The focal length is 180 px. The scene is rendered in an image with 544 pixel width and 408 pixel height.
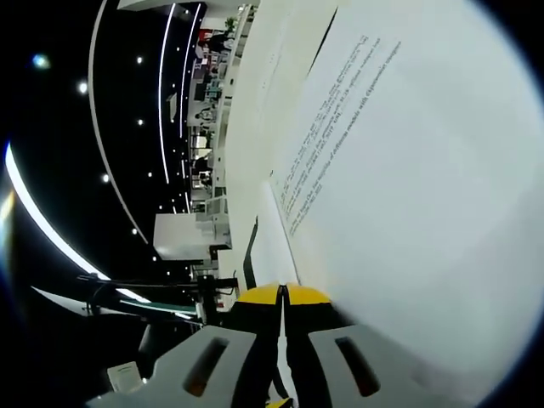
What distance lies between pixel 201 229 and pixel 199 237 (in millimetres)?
194

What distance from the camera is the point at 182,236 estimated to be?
3905 millimetres

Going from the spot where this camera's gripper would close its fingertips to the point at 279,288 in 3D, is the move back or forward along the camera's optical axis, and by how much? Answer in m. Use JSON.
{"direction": "back", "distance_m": 0.023}

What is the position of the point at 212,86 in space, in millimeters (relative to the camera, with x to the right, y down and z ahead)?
(-1931, -3491, 4032)

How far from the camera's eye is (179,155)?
16.386 feet

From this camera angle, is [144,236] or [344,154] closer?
[344,154]

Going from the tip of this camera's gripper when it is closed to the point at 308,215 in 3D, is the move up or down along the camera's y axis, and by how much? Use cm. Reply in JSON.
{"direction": "up", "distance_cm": 5.7}

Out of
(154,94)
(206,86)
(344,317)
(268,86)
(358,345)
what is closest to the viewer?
(358,345)

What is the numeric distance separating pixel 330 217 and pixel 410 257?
4.7 cm

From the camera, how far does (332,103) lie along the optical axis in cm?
7.7

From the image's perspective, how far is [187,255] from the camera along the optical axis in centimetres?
417.9

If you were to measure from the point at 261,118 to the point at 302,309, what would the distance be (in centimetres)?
25.0

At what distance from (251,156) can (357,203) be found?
26.7 cm

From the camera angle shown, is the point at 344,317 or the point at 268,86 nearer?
the point at 344,317

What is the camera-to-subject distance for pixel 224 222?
342.9cm

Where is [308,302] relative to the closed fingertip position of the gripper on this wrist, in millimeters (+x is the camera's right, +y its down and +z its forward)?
(11, -12, -41)

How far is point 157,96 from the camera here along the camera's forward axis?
10.592 feet

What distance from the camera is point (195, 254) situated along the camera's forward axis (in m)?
4.243

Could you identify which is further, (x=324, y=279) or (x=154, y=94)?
(x=154, y=94)

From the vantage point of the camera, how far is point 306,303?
0.083 m

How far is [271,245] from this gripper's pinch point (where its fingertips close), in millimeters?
65

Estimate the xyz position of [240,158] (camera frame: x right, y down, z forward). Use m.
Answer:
(-0.095, -0.120, 0.418)

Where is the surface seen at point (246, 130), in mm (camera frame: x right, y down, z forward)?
(-72, -167, 358)

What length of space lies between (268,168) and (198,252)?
4664 millimetres

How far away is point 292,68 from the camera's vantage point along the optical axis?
14.2 cm

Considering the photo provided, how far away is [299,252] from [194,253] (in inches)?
188.98

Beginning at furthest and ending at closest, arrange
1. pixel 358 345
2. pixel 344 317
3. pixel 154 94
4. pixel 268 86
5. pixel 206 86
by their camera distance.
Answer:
pixel 206 86
pixel 154 94
pixel 268 86
pixel 344 317
pixel 358 345
